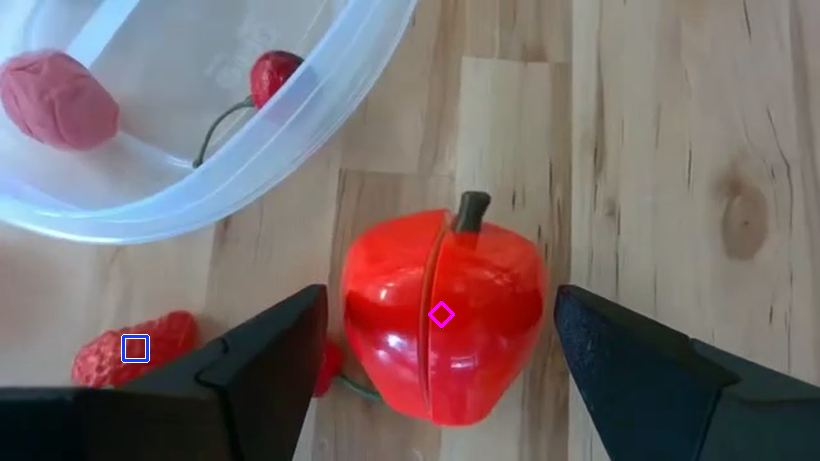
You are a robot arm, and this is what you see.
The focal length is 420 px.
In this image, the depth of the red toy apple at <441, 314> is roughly four inches.
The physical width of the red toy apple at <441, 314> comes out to two inches.
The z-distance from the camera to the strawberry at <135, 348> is five inches.
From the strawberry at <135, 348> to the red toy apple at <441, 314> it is four inches.
